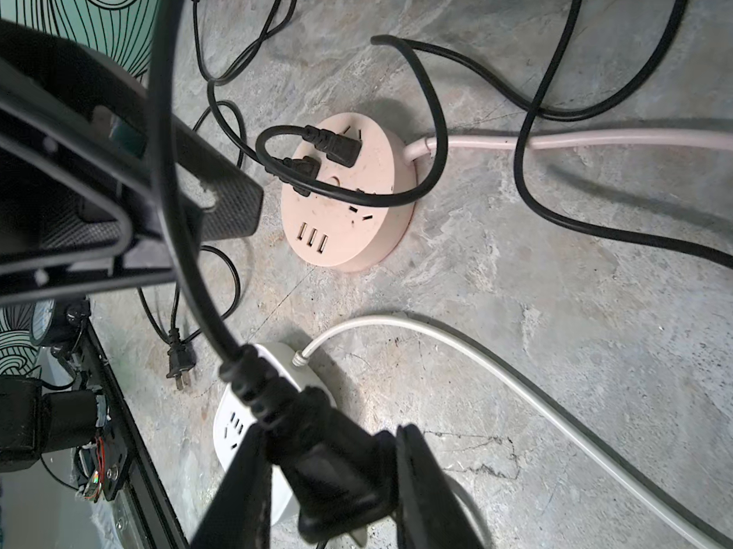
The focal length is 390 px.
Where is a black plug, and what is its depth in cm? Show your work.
Location: (335, 145)
Endpoints: (302, 136), (358, 155)
Size in pixels = sqrt((358 - 302)^2 + (155 - 136)^2) = 59 px
True size: about 4.2 cm
Depth = focal length * true size / size in pixels = 390 * 4.2 / 59 = 27.8 cm
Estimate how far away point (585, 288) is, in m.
0.20
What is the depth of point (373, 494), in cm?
8.8
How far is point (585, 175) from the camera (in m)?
0.21
